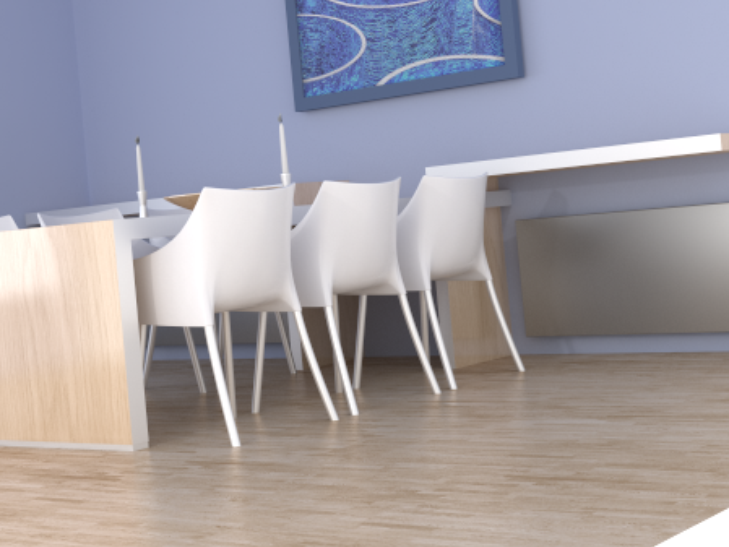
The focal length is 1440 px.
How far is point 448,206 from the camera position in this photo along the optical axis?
17.8 ft

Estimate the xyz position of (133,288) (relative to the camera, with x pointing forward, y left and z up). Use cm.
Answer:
(449, 72, -5)

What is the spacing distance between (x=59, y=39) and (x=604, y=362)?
372 centimetres

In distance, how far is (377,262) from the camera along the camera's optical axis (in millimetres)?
5094

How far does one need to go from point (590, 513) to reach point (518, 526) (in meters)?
0.17

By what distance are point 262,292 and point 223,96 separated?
9.25 feet

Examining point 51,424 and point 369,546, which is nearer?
point 369,546

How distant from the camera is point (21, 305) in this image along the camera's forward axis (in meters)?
4.73

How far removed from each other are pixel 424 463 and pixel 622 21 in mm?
2746

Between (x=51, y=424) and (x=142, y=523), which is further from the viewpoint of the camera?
(x=51, y=424)

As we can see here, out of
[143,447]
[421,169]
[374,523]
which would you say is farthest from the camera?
[421,169]

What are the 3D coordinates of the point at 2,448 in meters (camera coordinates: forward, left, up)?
(4.77, 1.20, -0.58)

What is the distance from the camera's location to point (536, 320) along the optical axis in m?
6.17

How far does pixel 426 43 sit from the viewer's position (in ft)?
21.0

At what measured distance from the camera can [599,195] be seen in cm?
603

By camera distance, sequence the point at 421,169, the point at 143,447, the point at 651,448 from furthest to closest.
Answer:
the point at 421,169 > the point at 143,447 > the point at 651,448

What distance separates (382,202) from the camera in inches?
199

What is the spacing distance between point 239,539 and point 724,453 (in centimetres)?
125

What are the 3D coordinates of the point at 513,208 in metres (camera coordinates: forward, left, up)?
(6.28, -0.65, 0.28)

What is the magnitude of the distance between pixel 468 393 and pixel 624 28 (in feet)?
5.75

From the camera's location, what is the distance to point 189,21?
7.36 meters

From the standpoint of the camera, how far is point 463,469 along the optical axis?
12.0 feet

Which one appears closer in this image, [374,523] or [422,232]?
[374,523]
